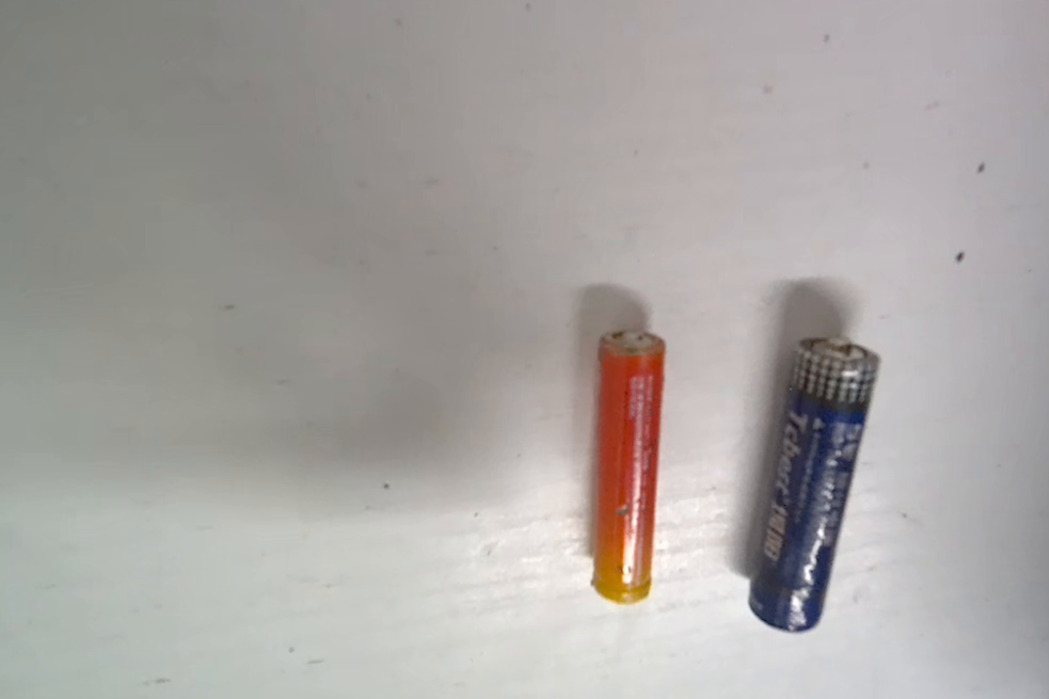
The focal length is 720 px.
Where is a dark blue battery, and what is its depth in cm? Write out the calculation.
Position in the image: (836, 368)
Edges: (775, 627), (841, 339)
Size in the image = sqrt((841 - 775)**2 + (627 - 339)**2) = 295 px
Actual size ~ 4.8 cm
Distance from the camera = focal length * actual size / size in the image = 720 * 4.8 / 295 = 11.7 cm
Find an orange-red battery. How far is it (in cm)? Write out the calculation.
Position in the image: (630, 351)
Edges: (623, 602), (632, 331)
Size in the image = sqrt((632 - 623)**2 + (602 - 331)**2) = 271 px
Actual size ~ 4.3 cm
Distance from the camera = focal length * actual size / size in the image = 720 * 4.3 / 271 = 11.4 cm
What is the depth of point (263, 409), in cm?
10.9
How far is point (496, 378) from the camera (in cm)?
11.3
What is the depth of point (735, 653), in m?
0.142
